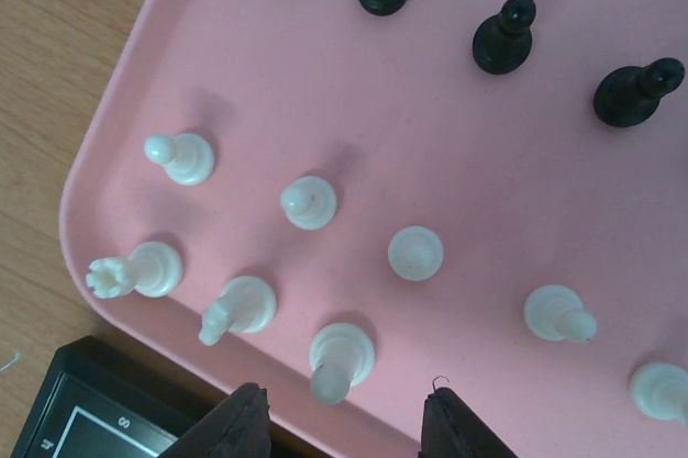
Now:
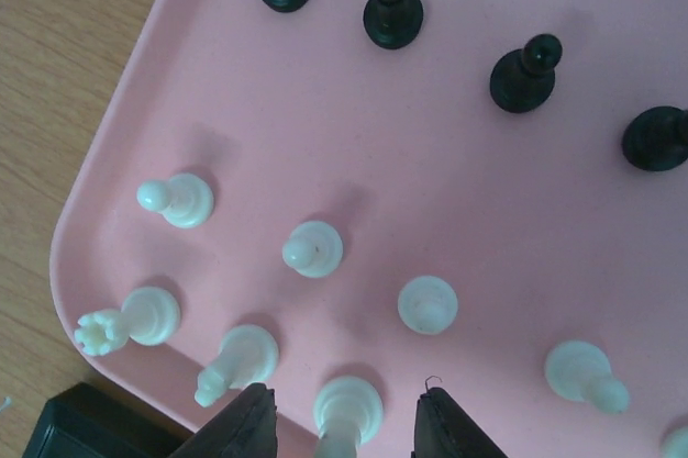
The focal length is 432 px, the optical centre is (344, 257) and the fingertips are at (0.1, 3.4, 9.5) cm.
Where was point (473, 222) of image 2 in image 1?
[458, 176]
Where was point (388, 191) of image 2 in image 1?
[379, 149]
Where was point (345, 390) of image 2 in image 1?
[339, 334]
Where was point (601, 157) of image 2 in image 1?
[576, 115]
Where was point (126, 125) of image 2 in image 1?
[132, 87]
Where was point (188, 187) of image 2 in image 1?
[191, 144]
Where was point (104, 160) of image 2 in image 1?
[111, 120]
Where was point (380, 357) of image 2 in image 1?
[372, 305]
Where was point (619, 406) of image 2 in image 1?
[587, 334]
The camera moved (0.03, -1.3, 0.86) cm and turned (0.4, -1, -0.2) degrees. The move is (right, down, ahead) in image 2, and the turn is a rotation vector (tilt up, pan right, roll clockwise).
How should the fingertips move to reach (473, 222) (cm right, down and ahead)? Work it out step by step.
In image 1: (458, 176)
Lens distortion: small
Without the rotation = (458, 176) rotated by (-0.4, 1, 0.2) degrees = (466, 179)
Shift in y = 179 − 222 = -43 px
Pixels from centre = 179 − 257 = -78 px
Depth = (focal length × move down − pixels from centre × move ahead) ÷ shift = (432 × (-1.3) − (-78) × 0.86) ÷ (-43) = (-561.6 − (-67.08)) ÷ (-43) = -494.52 ÷ (-43) = 11.5 cm
Right of the camera = (x − centre x) × depth ÷ focal length = (473 − 344) × 11.5 ÷ 432 = 3.4 cm
Down from the camera = (y − centre y) × depth ÷ focal length = (222 − 257) × 11.5 ÷ 432 = -0.9 cm
Offset = (right, down, depth) − fingertips = (3.4, -0.9, 11.5) − (0.1, 3.4, 9.5) = (3.3, -4.3, 2.0) cm
Would closing now pinch that exact spot? no
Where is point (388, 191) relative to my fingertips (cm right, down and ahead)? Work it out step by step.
In image 1: (379, 149)
Lens distortion: small
Without the rotation = (379, 149) rotated by (-0.4, 1, 0.2) degrees = (387, 152)
Shift in y = 152 − 191 = -39 px
Pixels from centre = 152 − 257 = -105 px
Depth = (focal length × move down − pixels from centre × move ahead) ÷ shift = (432 × (-1.3) − (-105) × 0.86) ÷ (-39) = (-561.6 − (-90.3)) ÷ (-39) = -471.3 ÷ (-39) = 12.1 cm
Right of the camera = (x − centre x) × depth ÷ focal length = (388 − 344) × 12.1 ÷ 432 = 1.2 cm
Down from the camera = (y − centre y) × depth ÷ focal length = (191 − 257) × 12.1 ÷ 432 = -1.8 cm
Offset = (right, down, depth) − fingertips = (1.2, -1.8, 12.1) − (0.1, 3.4, 9.5) = (1.1, -5.2, 2.6) cm
Would closing now pinch that exact spot? no
